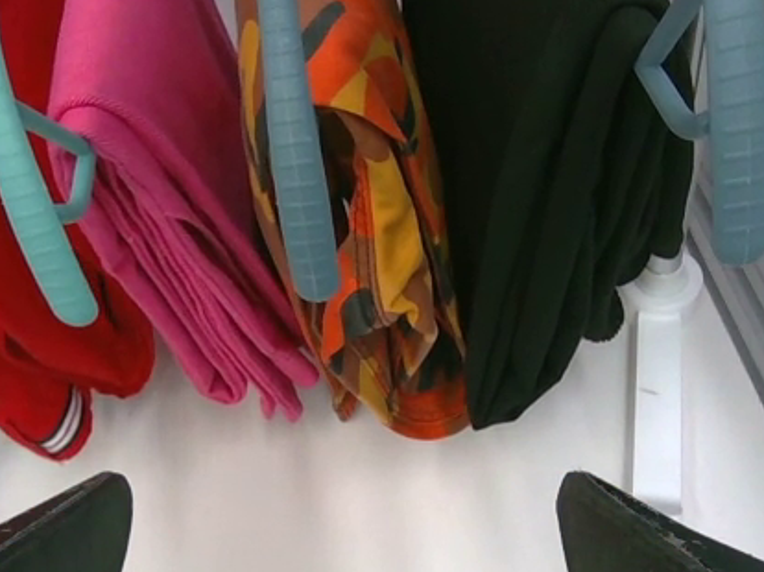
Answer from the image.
In camera coordinates, the cloth located at <144, 78> has a depth of 28.8 centimetres.
Horizontally, the cloth located at <144, 78> is offset from the gripper to the left.
